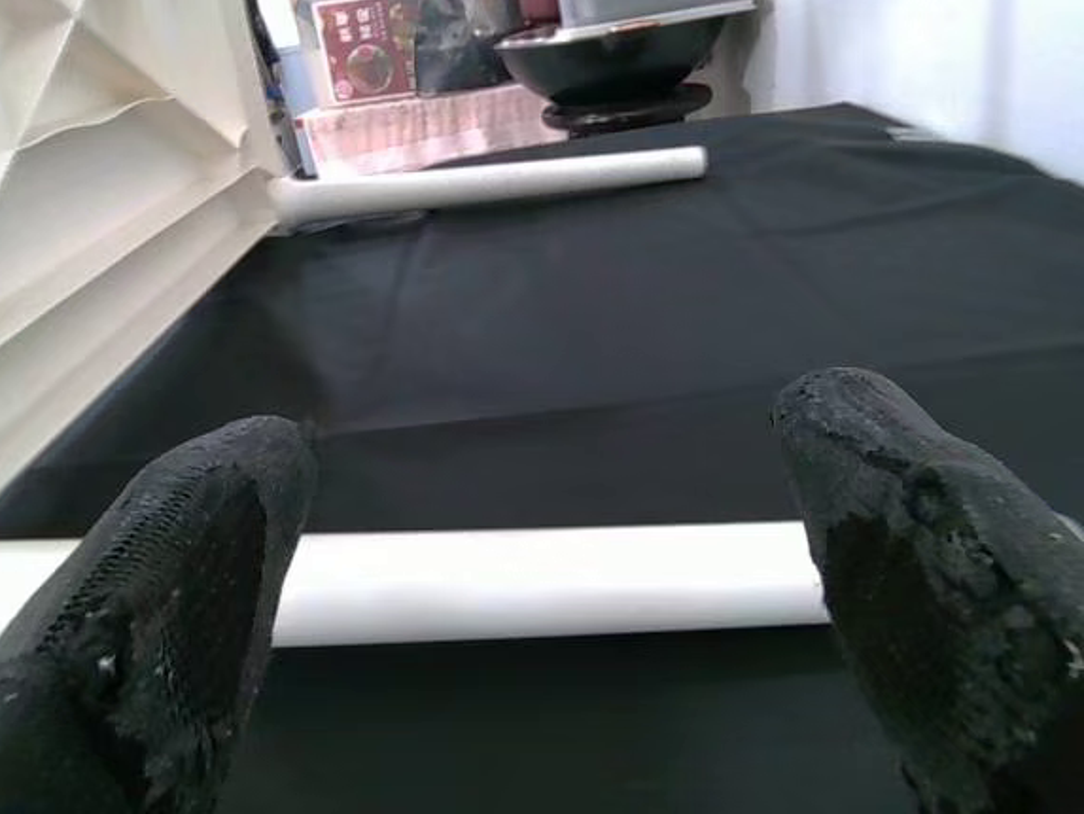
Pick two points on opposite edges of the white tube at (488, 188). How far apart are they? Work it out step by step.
Physical size ≈ 36.7 cm
Opposite edges: (278, 205), (704, 172)
Apparent size = sqrt((704 - 278)^2 + (205 - 172)^2) = 427 px
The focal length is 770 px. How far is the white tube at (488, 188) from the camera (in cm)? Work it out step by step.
Distance = focal length * physical size / apparent size = 770 * 36.7 / 427 = 66.2 cm
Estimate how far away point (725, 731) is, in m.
0.200
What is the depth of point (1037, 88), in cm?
54.7
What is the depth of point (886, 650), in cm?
7.5
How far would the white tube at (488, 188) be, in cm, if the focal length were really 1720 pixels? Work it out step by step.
Distance = focal length * physical size / apparent size = 1720 * 36.7 / 427 = 147.8 cm
